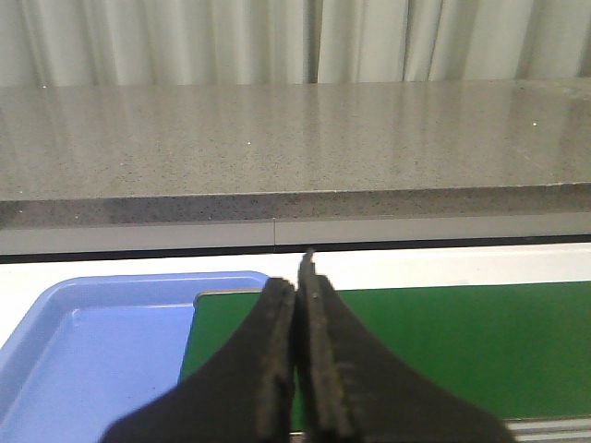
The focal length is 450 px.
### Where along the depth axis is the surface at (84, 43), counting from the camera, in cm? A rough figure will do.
Estimated at 113 cm.

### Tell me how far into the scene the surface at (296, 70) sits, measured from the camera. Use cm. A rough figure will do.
Maybe 116 cm.

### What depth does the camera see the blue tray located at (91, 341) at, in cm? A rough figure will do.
It's roughly 48 cm from the lens.

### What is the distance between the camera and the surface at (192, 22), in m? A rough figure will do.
It's 1.11 m away.

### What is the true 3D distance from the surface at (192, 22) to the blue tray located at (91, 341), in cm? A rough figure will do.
86 cm

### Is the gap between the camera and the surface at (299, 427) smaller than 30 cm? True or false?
true

